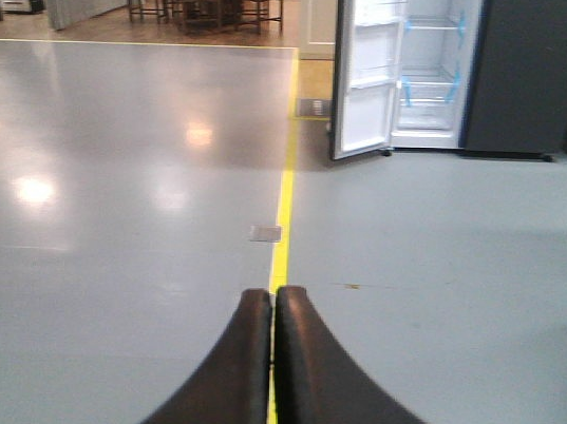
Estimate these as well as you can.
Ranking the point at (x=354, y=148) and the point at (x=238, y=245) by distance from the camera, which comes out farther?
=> The more distant is the point at (x=354, y=148).
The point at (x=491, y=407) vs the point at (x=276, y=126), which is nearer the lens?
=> I'd say the point at (x=491, y=407).
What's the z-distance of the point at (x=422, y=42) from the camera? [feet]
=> Roughly 9.8 ft from the viewpoint.
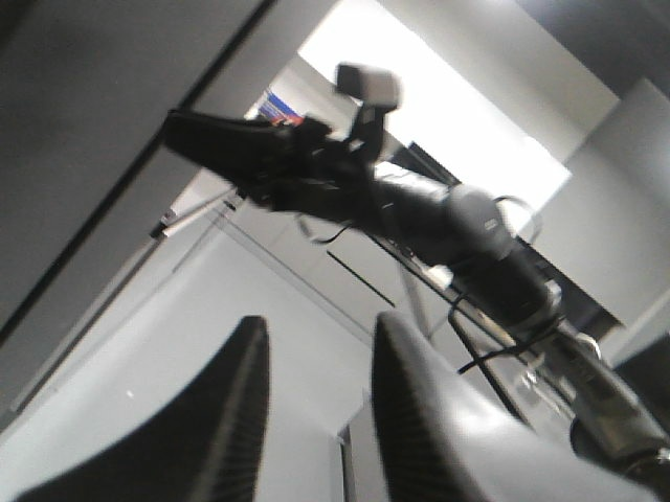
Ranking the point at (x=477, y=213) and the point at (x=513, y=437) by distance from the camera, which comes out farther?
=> The more distant is the point at (x=477, y=213).
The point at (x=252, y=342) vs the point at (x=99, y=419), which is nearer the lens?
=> I'd say the point at (x=252, y=342).
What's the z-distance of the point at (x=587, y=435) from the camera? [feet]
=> Roughly 1.4 ft from the viewpoint.
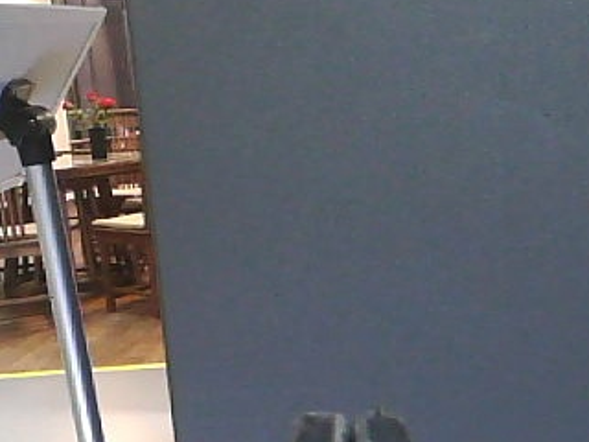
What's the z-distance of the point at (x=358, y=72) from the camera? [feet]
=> Roughly 1.6 ft from the viewpoint.
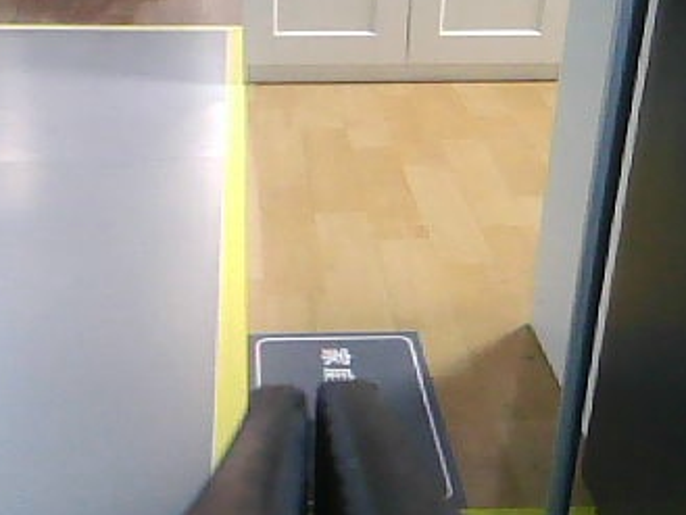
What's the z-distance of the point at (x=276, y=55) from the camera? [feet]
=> Roughly 9.9 ft from the viewpoint.
